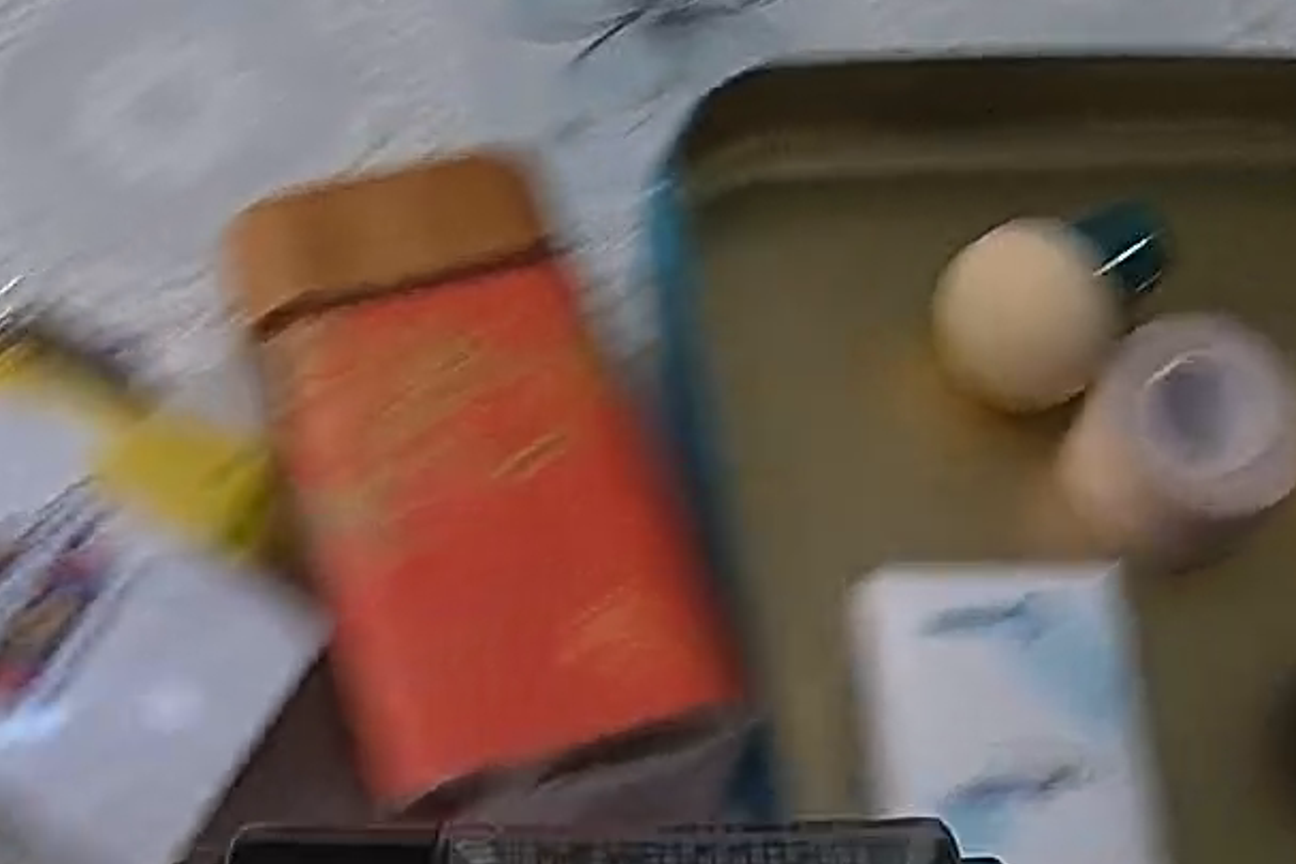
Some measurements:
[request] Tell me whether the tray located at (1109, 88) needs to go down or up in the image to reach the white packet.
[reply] Down
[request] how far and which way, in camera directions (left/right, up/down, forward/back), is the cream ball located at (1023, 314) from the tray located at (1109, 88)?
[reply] 0.035 metres left, 0.063 metres down, 0.040 metres back
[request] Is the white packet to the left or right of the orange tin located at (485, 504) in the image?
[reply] Right
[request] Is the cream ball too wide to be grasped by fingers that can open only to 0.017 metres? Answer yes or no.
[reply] Yes
